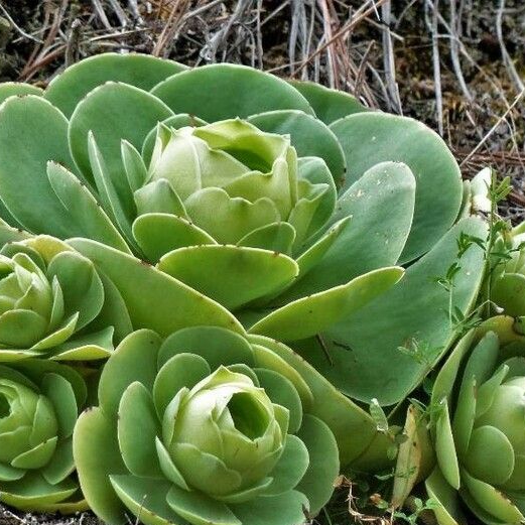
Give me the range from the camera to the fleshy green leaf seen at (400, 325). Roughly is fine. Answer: It's about 79 centimeters away.
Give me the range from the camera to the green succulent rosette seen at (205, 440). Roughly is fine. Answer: It's about 67 centimeters away.
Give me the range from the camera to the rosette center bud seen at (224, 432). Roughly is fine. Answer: It's about 67 centimeters away.
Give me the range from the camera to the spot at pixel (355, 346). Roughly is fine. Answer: It's about 79 centimeters away.
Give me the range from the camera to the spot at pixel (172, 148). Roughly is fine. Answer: It's about 75 centimeters away.
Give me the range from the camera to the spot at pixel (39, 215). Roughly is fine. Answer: It's about 79 centimeters away.
